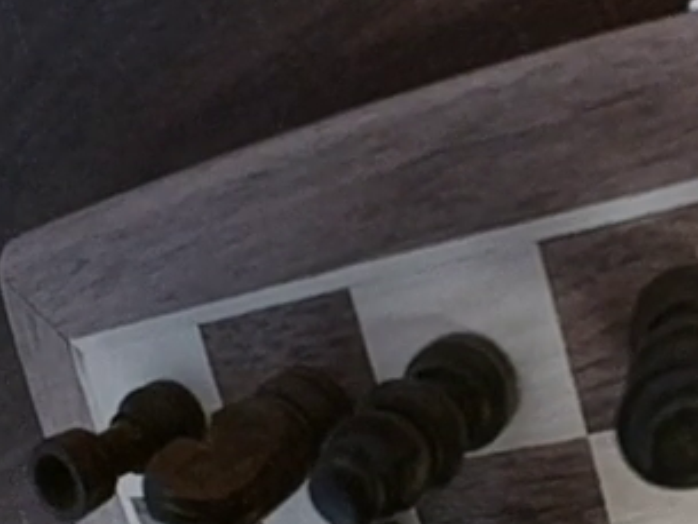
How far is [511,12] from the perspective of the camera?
5.02 inches

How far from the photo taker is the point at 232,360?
5.19 inches

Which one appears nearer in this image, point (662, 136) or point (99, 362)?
point (662, 136)

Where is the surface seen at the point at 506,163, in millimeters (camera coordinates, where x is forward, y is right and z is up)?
(107, 22, 14)

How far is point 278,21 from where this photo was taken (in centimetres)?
14.7

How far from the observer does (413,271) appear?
115mm

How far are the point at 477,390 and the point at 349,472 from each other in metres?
0.031

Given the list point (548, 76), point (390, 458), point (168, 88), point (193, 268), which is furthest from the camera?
point (168, 88)

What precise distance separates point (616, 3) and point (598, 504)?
0.270 ft

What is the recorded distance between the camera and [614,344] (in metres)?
0.104

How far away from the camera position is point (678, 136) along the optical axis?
0.316 ft

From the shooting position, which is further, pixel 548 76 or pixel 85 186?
pixel 85 186

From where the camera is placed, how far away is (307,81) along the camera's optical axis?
0.146 m

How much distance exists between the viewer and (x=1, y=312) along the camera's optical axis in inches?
7.60

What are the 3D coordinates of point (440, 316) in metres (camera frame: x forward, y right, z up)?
(0.115, 0.014, -0.008)

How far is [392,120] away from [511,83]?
0.062ft

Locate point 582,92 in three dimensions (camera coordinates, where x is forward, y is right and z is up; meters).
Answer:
(0.101, 0.032, 0.024)

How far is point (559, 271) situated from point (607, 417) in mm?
23

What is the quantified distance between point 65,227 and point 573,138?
0.097 m

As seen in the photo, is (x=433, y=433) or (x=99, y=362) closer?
(x=433, y=433)

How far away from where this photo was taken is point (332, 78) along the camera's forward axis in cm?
14.3

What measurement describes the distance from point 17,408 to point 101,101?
8.6 cm

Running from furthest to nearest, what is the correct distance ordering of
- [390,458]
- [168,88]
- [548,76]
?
1. [168,88]
2. [548,76]
3. [390,458]
